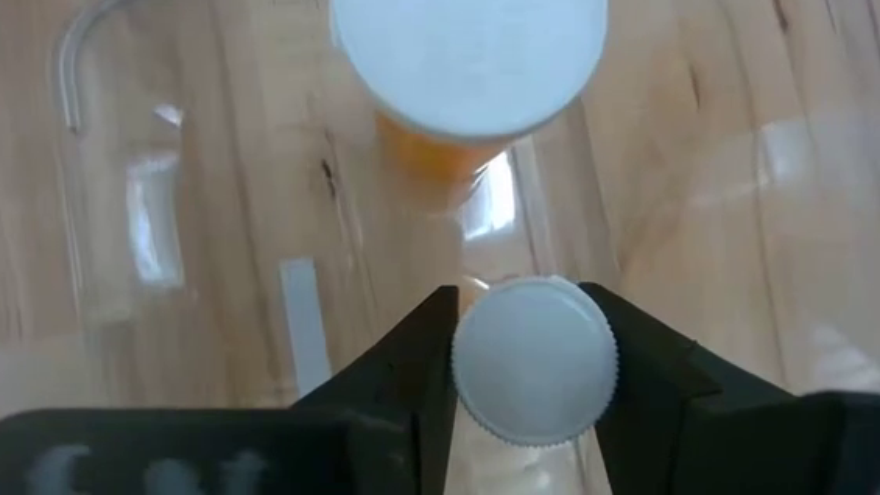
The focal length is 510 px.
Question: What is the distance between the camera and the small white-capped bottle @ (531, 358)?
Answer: 8.2 centimeters or so.

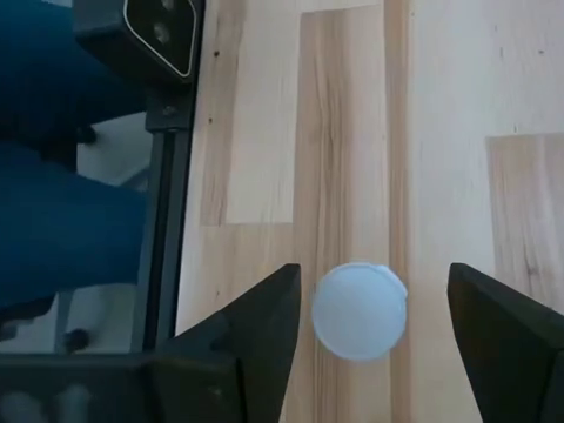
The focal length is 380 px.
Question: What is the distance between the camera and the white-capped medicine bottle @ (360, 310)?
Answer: 10.0 centimeters or so.

